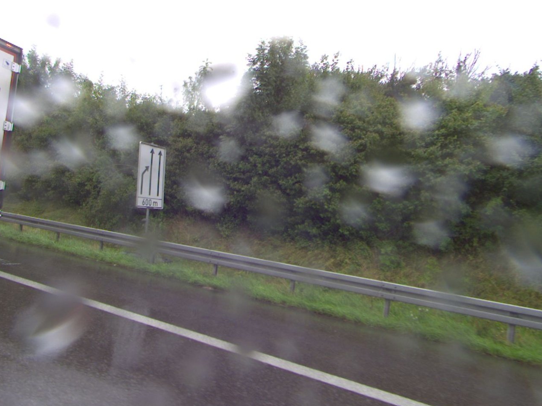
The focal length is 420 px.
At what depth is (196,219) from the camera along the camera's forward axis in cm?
1613

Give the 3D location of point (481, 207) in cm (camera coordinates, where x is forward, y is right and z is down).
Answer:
(1232, 573, 12)

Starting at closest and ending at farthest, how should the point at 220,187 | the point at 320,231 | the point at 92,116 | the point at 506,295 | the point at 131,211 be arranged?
the point at 506,295 < the point at 320,231 < the point at 220,187 < the point at 131,211 < the point at 92,116

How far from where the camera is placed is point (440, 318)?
897 centimetres

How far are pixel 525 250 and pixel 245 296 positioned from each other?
7521 millimetres

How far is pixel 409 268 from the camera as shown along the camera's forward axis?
12.1 metres

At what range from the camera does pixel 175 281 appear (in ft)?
32.8

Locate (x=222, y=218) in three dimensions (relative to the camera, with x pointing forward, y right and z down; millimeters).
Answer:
(15339, -1812, 558)

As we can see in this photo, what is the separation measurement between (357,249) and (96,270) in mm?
7575

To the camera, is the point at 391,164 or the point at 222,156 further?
the point at 222,156

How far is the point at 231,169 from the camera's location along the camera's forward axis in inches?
569

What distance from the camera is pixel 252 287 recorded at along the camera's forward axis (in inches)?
365

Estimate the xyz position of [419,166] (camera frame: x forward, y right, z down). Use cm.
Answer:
(1183, 390, -94)

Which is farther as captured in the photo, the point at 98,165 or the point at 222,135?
the point at 98,165

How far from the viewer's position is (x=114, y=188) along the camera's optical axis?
15.6 meters

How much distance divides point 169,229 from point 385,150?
8175mm

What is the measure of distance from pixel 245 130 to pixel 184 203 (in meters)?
3.55

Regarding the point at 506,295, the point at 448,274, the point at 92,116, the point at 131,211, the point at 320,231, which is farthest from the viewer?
the point at 92,116

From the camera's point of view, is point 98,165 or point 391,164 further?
point 98,165

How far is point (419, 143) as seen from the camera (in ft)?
39.8

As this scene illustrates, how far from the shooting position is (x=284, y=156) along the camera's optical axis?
13.6m

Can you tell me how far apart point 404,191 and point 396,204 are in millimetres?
391

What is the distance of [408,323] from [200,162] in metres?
10.1
